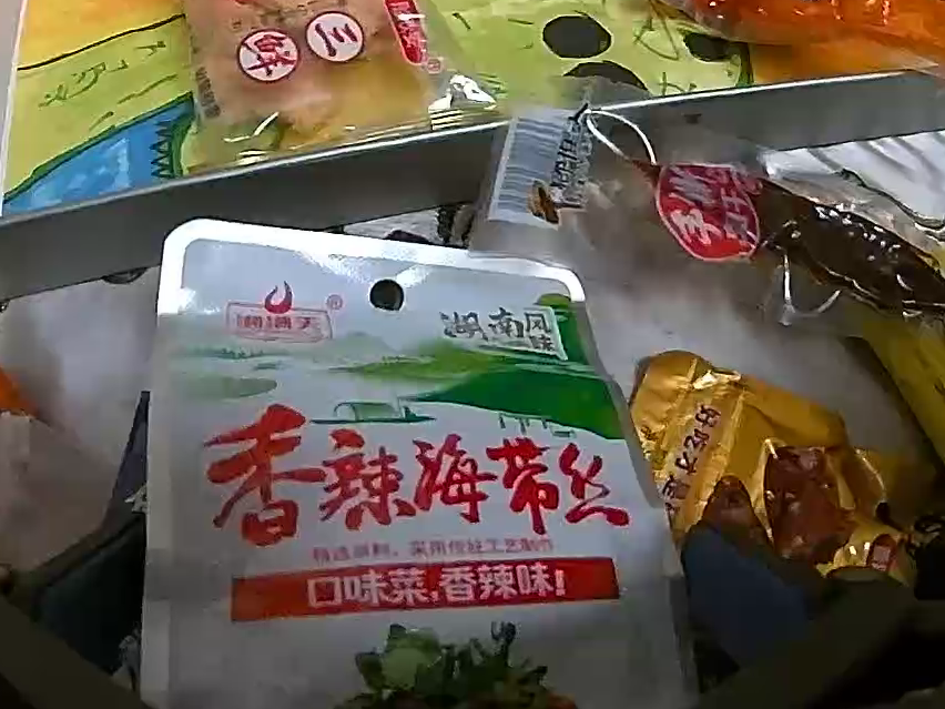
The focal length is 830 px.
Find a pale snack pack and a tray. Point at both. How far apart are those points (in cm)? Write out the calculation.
Pale snack pack: at (389, 431), depth ~ 14.7 cm
Tray: at (7, 255), depth ~ 18.7 cm
Difference in the image plane ~ 10.5 cm
Depth difference = 18.7 - 14.7 = 4.0 cm
Distance = sqrt(difference in the image plane**2 + depth difference**2) = sqrt(10.5**2 + 4.0**2) = 11.2 cm
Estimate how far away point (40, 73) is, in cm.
23.8
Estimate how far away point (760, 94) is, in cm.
18.8
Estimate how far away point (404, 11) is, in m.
0.211
